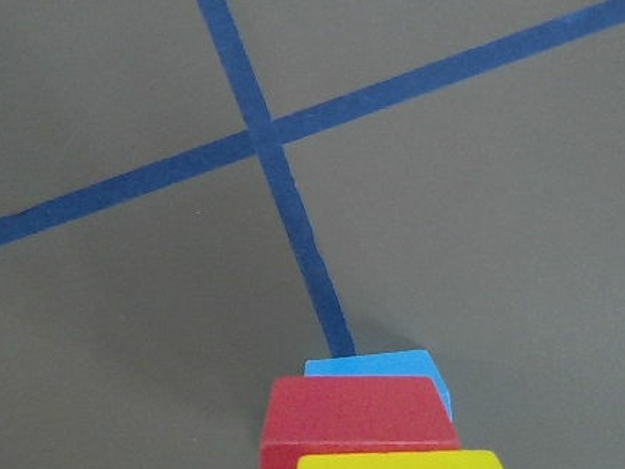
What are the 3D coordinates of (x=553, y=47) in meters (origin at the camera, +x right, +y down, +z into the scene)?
(0.093, -0.072, 0.253)

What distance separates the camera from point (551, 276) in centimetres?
26.5

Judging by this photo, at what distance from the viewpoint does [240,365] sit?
27.1cm

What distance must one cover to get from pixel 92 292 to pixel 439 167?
0.143 meters

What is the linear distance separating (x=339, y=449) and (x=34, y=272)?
6.18 inches

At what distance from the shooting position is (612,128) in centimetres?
25.6

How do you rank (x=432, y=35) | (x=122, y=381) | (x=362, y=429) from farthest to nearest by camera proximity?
1. (x=122, y=381)
2. (x=432, y=35)
3. (x=362, y=429)

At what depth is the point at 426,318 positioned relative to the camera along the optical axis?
0.878 feet

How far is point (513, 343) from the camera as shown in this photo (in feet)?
0.880

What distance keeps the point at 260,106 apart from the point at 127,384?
0.396 feet

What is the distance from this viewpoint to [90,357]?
27.2 centimetres

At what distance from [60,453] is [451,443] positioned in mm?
178

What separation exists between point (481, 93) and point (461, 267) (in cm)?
6.9

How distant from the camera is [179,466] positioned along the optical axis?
27.7 cm

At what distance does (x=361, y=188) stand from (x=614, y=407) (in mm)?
139

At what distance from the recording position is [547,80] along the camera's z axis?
0.254 meters

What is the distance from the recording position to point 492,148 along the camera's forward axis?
0.258 m

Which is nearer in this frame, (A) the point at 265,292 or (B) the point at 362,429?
(B) the point at 362,429

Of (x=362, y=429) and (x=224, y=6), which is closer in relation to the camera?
(x=362, y=429)

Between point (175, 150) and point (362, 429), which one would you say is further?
point (175, 150)

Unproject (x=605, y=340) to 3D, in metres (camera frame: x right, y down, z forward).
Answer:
(0.119, 0.043, 0.268)

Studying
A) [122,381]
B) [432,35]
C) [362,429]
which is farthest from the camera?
[122,381]

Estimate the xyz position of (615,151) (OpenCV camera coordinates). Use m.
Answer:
(0.119, -0.033, 0.257)
